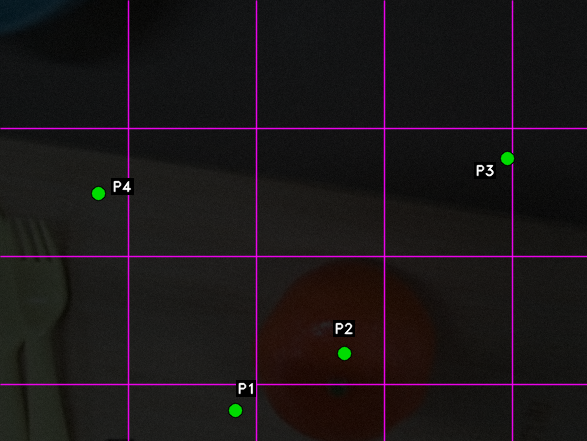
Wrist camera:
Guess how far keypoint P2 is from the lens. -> 9.1 in.
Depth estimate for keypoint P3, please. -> 10.7 in.
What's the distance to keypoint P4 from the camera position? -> 11.6 in.
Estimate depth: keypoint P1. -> 12.0 in.
